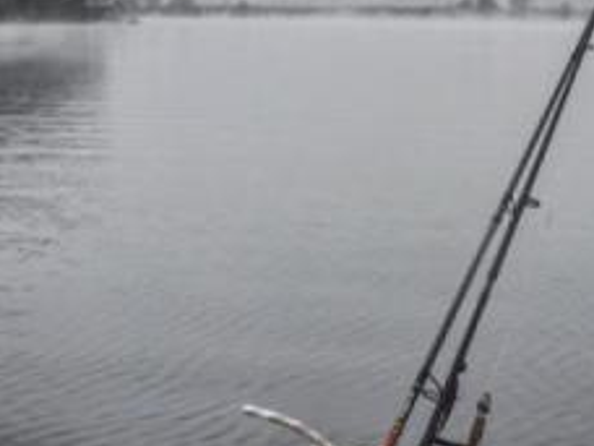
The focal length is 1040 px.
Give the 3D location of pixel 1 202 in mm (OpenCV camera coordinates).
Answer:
(-3713, -294, 13933)

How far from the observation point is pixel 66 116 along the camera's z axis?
24808 millimetres

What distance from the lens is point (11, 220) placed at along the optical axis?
1277 centimetres

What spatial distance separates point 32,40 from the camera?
251ft

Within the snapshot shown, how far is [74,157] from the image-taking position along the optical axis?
1797 cm

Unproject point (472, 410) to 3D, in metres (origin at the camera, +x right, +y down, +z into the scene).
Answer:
(1.19, 1.26, 6.98)

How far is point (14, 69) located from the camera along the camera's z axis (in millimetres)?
42120

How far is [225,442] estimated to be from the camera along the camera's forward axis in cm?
633

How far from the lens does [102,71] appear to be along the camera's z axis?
138 feet

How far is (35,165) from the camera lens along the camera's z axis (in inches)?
674

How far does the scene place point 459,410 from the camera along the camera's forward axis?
23.1 feet
